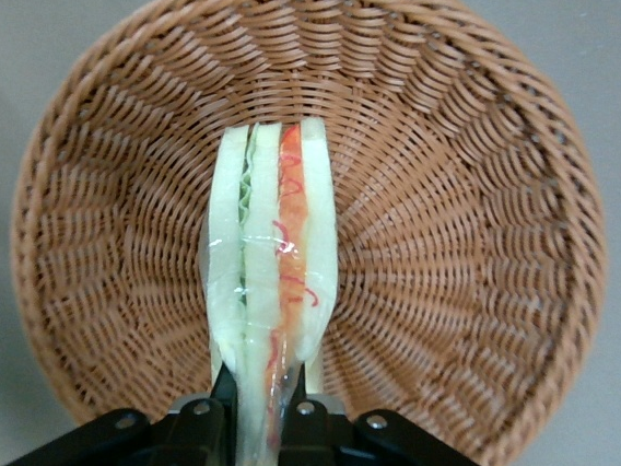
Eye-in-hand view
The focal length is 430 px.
Operator: How far away does pixel (x=254, y=116) sit from the point where this was shot?
Robot: Roughly 234 millimetres from the viewpoint.
Operator: Not the pixel distance, the real one: how far is pixel (x=59, y=290) from pixel (x=545, y=198)?
Robot: The distance is about 254 millimetres.
Operator: Range to pixel (x=394, y=66)?
Robot: Roughly 211 millimetres from the viewpoint.
Operator: How far do you reckon pixel (x=254, y=116) is from pixel (x=393, y=92)?
Robot: Approximately 76 millimetres.
Operator: Give the depth of pixel (x=453, y=65) relative to the camera.
Robot: Estimated at 195 millimetres.
Operator: Find the depth of pixel (x=59, y=290).
Robot: Looks like 227 millimetres.
